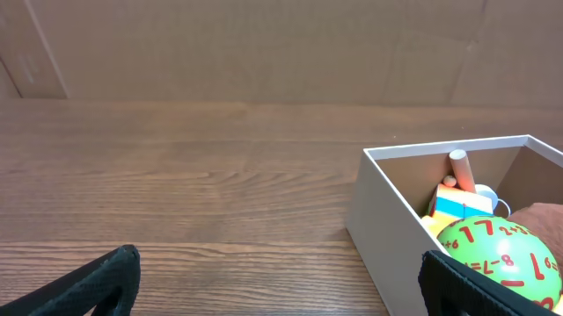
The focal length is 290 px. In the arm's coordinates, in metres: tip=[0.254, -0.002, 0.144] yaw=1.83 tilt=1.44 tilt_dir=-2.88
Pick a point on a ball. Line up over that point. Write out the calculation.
Ball: at (491, 244)
Going straight down, the gripper lands: below the image
Gap right in the image ≈ 0.128 m
Gap up in the image ≈ 0.052 m
Image right, in the arm's axes = (cos(yaw), sin(yaw)) = (cos(1.83), sin(1.83)) = (-0.256, 0.967)
Image up, in the arm's axes = (-sin(yaw), cos(yaw)) = (-0.967, -0.256)
Move = gap right · image right + gap up · image up = 0.128 · (-0.256, 0.967) + 0.052 · (-0.967, -0.256) = (-0.083, 0.110) m
New position = tip + move = (0.254, -0.002) + (-0.083, 0.110) = (0.171, 0.108) m
Length of the move = √((-0.083)² + 0.110²) = 0.138 m
Lined up already (within 0.02 m)? 0.138 ≥ 0.02, so no
